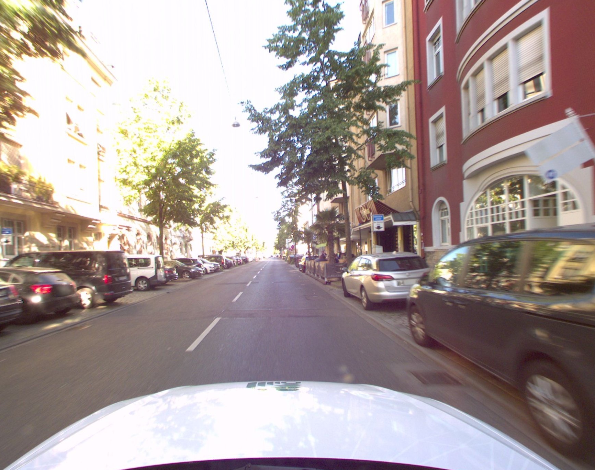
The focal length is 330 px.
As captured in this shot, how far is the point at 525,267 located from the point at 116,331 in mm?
7184

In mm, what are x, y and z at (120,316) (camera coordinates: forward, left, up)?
(8634, 4900, -2224)

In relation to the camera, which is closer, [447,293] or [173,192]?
[447,293]

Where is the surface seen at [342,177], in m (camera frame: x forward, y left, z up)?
(13.78, -1.73, 2.26)

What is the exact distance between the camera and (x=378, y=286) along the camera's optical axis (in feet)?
27.6

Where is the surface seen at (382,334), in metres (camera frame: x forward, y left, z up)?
(6.36, -1.57, -1.86)

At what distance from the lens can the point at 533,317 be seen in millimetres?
2830

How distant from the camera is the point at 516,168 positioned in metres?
10.3

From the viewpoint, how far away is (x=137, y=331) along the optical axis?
6.71m

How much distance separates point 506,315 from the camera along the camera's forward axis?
3.18 meters

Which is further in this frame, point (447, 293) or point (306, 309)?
point (306, 309)

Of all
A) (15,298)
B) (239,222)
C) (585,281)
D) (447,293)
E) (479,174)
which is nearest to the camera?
(585,281)

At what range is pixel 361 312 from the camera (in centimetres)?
864

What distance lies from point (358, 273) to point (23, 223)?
16855 mm

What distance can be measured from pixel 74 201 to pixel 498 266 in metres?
21.7

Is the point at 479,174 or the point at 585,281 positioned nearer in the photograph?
the point at 585,281

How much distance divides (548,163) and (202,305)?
9311 millimetres

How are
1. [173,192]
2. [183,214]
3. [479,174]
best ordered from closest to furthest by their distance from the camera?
1. [479,174]
2. [173,192]
3. [183,214]

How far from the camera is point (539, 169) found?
752 cm

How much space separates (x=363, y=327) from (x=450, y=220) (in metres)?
9.14

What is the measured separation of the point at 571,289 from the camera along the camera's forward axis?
255 cm

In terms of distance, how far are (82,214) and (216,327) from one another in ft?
56.6

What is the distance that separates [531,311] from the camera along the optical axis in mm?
2878
